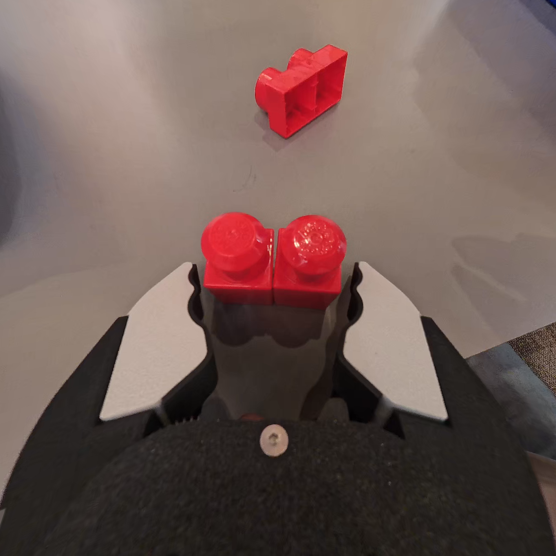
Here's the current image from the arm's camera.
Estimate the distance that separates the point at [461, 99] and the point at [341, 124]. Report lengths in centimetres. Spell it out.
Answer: eleven centimetres
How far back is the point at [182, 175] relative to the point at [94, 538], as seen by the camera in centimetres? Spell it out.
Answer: thirteen centimetres
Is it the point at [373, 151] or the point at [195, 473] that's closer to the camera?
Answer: the point at [195, 473]
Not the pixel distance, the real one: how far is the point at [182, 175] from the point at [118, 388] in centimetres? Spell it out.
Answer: fifteen centimetres
